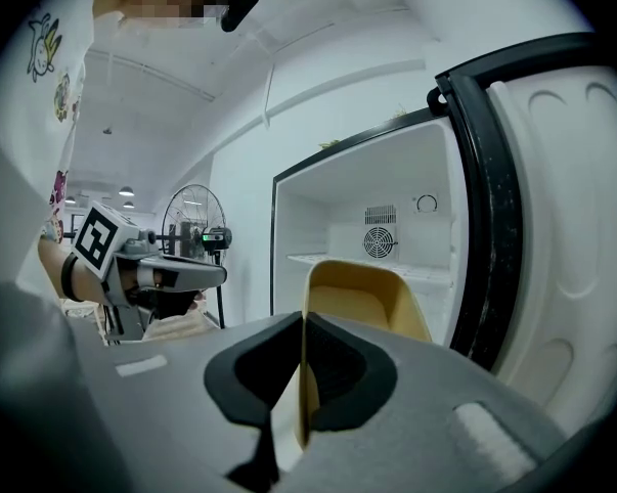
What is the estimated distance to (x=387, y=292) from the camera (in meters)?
0.157

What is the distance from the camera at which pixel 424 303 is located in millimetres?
303

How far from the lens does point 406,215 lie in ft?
1.091

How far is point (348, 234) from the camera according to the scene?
1.513 ft

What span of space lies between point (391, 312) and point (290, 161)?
41.35 inches

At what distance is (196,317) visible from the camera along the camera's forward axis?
5.335ft

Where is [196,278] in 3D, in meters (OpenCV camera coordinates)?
(-0.128, 0.038, 0.154)

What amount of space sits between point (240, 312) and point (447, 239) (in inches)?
59.59

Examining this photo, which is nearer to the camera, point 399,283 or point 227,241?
point 399,283

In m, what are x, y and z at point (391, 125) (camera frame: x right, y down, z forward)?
(0.114, -0.163, 0.161)

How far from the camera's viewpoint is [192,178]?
7.017 feet

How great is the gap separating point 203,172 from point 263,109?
1465mm

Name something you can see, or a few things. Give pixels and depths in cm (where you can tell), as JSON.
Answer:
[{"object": "tan container", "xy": [364, 301], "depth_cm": 15.9}, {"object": "standing fan", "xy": [187, 224]}]

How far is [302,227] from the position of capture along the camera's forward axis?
44.1 centimetres

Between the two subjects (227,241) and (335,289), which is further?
(227,241)

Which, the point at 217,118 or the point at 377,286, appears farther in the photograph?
the point at 217,118

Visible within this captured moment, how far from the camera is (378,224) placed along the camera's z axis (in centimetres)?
39.3

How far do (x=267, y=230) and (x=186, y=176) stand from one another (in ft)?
7.659
